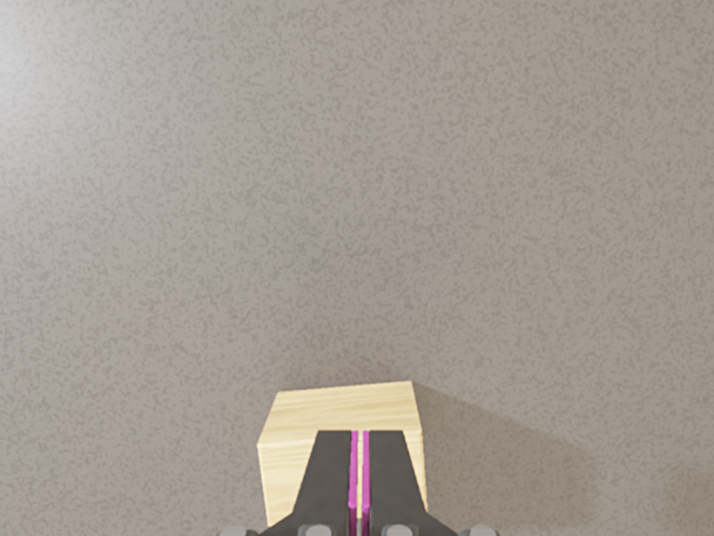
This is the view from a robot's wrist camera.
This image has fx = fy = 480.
**Question:** Identify whether the block is left or right of the gripper in the image.
**Answer:** left

**Question:** how far is the spot at [278, 431] away from the gripper tips
Roughly is fine. Say it as you would aloud.
**Answer:** forty-seven millimetres

**Question:** remaining TCP advance to the block? Roughly is fine. Say it as you would aloud.
**Answer:** forty-eight millimetres

**Question:** Which way should I jog the tool to line it up with the spot at [287, 136], left or right?
**Answer:** left

**Question:** What's the lateral misalignment of the spot at [496, 256] relative to the jaws? Roughly is fine. Say it as you would aloud.
**Answer:** fifty-four millimetres to the right

